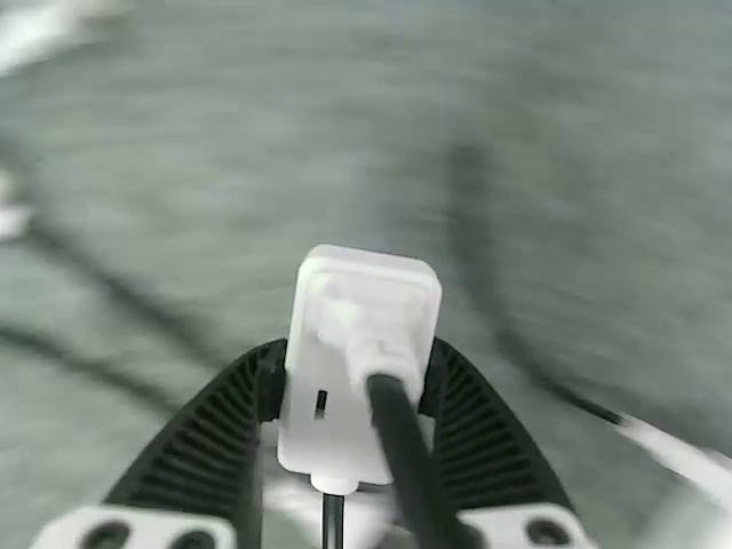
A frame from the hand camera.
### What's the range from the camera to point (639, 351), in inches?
Somewhere near 7.5 inches.

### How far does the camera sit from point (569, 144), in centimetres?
Point (569, 144) sits about 18.7 centimetres away.

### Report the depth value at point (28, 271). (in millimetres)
Its depth is about 190 millimetres.

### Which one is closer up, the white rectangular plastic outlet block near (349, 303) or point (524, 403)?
The nearer one is the white rectangular plastic outlet block near (349, 303).

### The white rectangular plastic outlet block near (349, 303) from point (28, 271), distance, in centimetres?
They're about 14.3 centimetres apart.

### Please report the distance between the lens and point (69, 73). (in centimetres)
18.6 centimetres.

